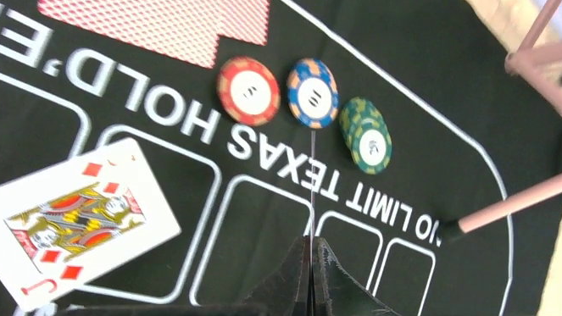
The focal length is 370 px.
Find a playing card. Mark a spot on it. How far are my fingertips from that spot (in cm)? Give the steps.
Where the fingertips would meet: pixel (309, 266), depth ≈ 14.8 cm
Playing card: pixel (63, 223), depth ≈ 19.5 cm
Forward = object depth - fingertip depth = 19.5 - 14.8 = 4.7 cm
Right of the fingertips ≈ -13.2 cm
Down from the fingertips ≈ -1.4 cm
Distance = √(forward² + right² + down²) = √(4.7² + (-13.2)² + (-1.4)²) = 14.1 cm
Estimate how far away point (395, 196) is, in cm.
33.0
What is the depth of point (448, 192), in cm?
37.0
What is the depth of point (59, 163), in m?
0.192
